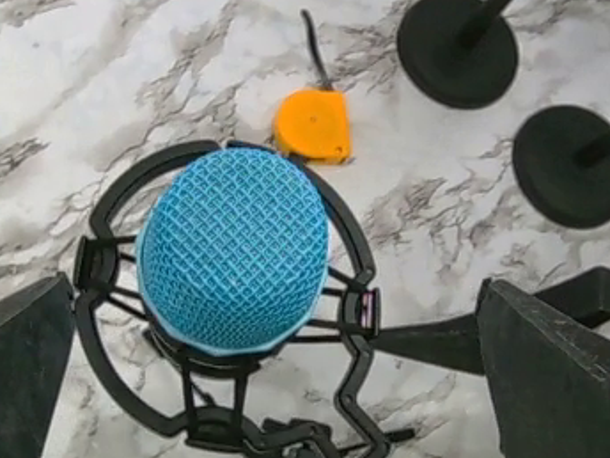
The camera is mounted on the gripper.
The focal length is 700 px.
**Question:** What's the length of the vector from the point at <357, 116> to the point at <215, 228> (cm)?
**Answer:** Roughly 42.0 cm.

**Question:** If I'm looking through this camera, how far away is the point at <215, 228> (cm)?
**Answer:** Roughly 15.8 cm.

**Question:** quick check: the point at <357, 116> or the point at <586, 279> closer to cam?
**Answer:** The point at <586, 279>.

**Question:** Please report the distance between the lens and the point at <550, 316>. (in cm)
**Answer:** Roughly 11.8 cm.

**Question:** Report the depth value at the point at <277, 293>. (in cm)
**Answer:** Roughly 15.7 cm.

